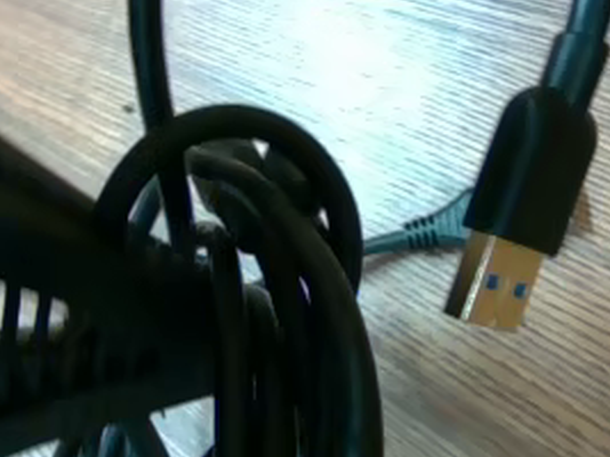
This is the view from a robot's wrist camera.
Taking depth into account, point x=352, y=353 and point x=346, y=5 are 7.7 inches apart.
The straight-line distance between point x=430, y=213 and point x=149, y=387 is 5.6 inches.
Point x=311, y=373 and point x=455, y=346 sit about 5.1 inches from each other.
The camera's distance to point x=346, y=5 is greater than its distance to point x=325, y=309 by 6.5 inches.
